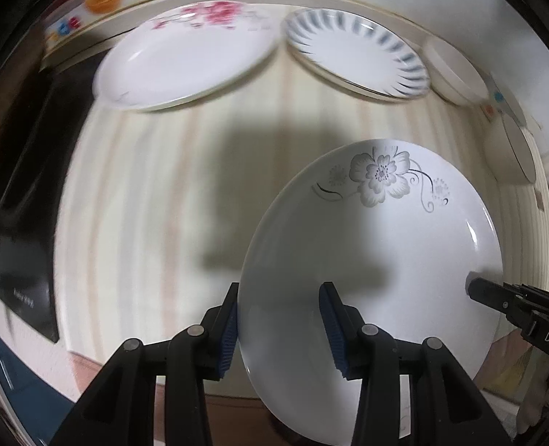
Would the blue-striped plate at column 356, row 52 be farther from the viewpoint than the spot at pixel column 143, row 148? yes
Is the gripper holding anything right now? Yes, it's holding a large white oval dish.
what is distance of the striped table at column 152, row 201 to the camera 18.3cm
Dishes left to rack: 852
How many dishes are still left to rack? 852 dishes
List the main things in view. Large white oval dish, two plates, white cups or bowls, striped tabletop, black gripper fingers
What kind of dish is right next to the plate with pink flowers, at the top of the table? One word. Plate
